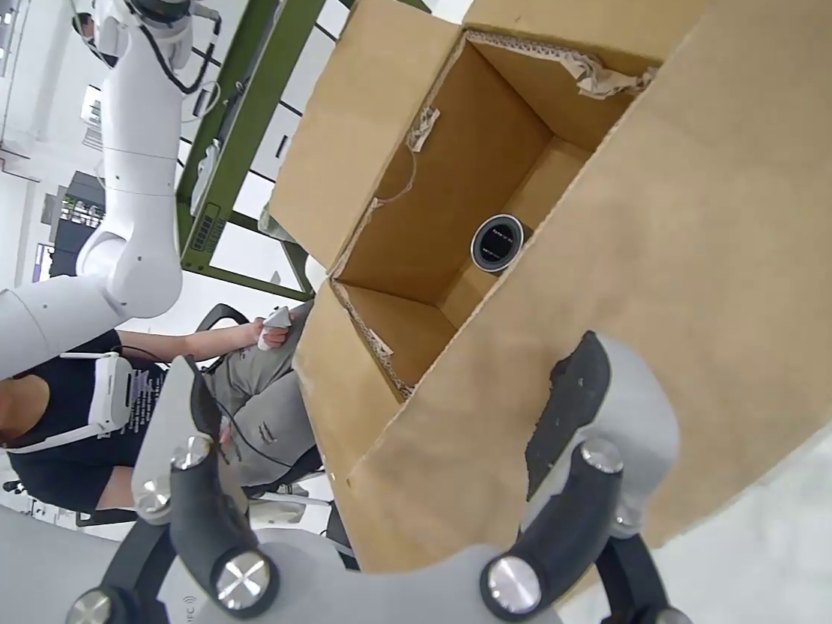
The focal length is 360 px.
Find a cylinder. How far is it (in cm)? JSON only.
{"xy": [500, 239], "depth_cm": 31.0}
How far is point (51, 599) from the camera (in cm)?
25.6
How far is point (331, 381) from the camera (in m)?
0.326
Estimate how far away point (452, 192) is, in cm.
34.4
